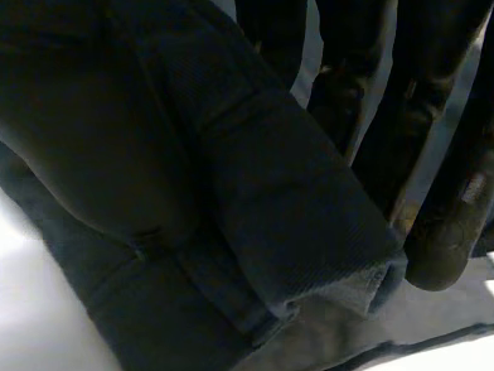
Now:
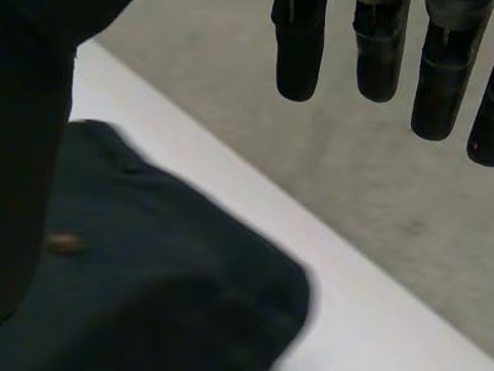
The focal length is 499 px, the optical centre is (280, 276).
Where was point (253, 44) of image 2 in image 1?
out of view
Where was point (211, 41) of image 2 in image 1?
out of view
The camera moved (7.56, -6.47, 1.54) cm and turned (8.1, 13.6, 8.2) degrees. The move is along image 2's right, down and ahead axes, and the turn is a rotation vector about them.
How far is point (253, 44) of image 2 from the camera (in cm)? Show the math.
In image 1: out of view, so can't triangulate
Depth ~ 68.8 cm
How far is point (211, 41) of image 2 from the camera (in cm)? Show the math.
In image 1: out of view, so can't triangulate
Depth ~ 71.3 cm
